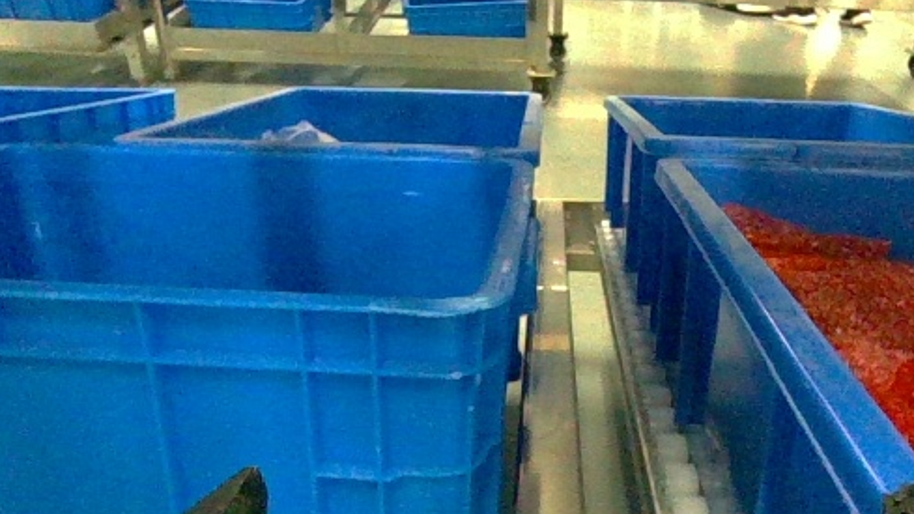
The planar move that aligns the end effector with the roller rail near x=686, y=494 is 0.10 metres right and 0.26 metres down.
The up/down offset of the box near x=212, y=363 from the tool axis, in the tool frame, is 0.09 metres down.
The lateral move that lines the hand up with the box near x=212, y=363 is 0.13 metres left.
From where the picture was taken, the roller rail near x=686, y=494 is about 0.47 metres away.
